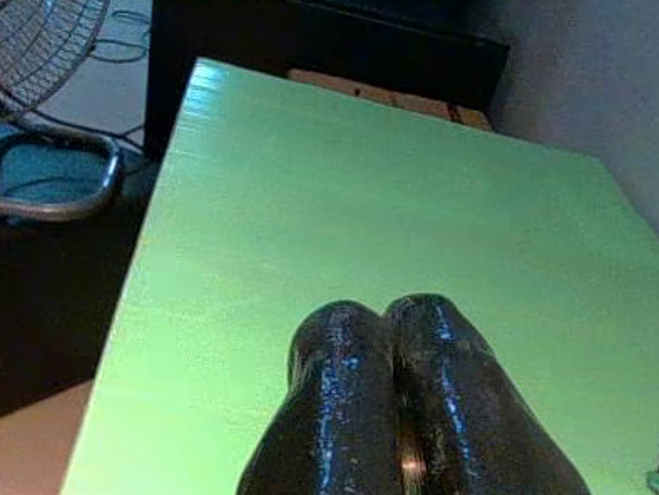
What's the z-distance of the spot at pixel column 561, row 201 from the camera? Looks like 62.2 centimeters.
At what distance from the camera does the spot at pixel column 303, row 74 appear? 95.8 centimeters from the camera.
How far into the scene is the spot at pixel column 454, row 393, counting from the camera? Looks like 7.1 centimeters.
What's the depth of the spot at pixel column 117, row 173 in this frame? Around 86.0 centimeters.
